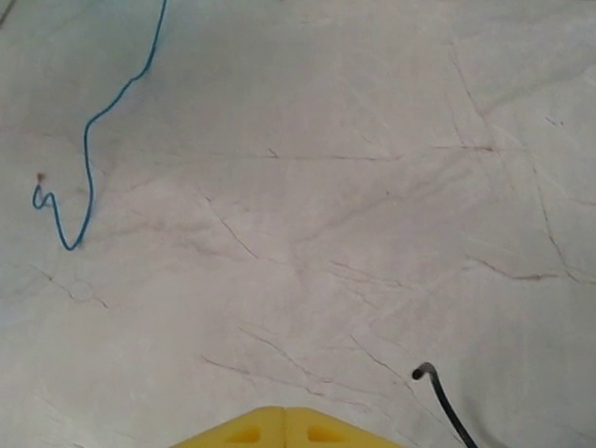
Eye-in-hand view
Straight-line distance, pixel (349, 367) to pixel (303, 231)? Use centimetres. Roughly is fine.
Roughly 6 cm in a straight line.
Range to pixel (306, 174)? Use centimetres. Roughly is fine.
Approximately 24 cm.
What is the depth value of pixel (391, 289)? Use centimetres. Roughly is fine.
Somewhere near 20 cm.
